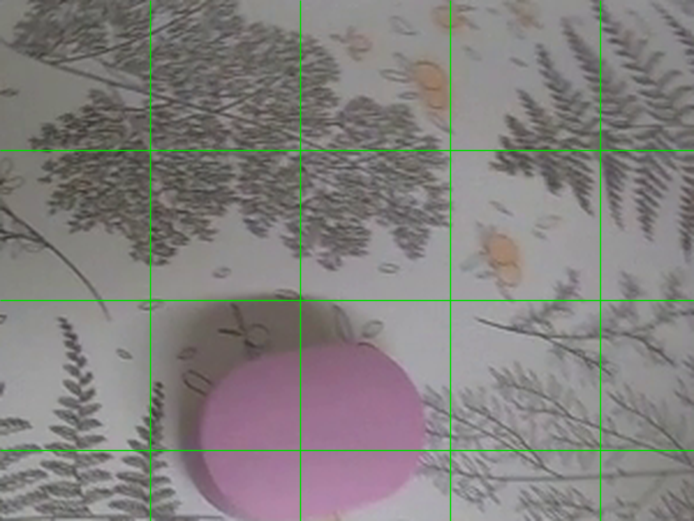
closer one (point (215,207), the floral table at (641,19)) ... point (215,207)
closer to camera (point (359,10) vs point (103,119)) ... point (103,119)
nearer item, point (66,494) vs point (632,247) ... point (66,494)
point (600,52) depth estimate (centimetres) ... 32.9
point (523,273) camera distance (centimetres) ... 28.6
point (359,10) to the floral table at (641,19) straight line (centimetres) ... 12.0
